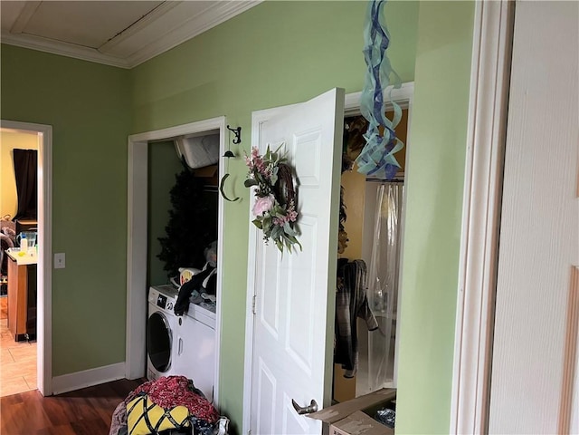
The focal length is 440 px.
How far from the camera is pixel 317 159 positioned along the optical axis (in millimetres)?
1488

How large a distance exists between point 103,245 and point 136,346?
2.91 ft

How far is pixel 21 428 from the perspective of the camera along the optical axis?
114 inches

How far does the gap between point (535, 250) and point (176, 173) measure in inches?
136

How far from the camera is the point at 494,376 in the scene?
2.44 ft

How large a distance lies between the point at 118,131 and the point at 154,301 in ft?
4.47

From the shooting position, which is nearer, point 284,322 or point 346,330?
point 284,322

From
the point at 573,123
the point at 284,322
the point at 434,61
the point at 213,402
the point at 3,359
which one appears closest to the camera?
the point at 573,123

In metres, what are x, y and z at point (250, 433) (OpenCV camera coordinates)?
(-0.19, 1.06, 2.18)

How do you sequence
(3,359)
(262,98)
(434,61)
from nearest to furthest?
(434,61) < (262,98) < (3,359)

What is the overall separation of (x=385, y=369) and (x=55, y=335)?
7.99ft

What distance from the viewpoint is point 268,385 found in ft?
6.48

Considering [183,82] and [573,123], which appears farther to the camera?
[183,82]

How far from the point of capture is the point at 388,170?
1.13 m

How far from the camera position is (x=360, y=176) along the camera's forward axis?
9.11ft

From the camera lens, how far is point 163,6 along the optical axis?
7.83ft

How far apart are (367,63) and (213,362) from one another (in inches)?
87.4

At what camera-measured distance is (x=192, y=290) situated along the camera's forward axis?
3.06 metres

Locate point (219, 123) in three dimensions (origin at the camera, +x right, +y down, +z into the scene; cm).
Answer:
(-39, -53, 249)

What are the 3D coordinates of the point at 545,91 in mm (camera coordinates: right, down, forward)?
(397, -196, 688)

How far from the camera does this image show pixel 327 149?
1392 millimetres

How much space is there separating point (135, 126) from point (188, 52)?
0.99 meters
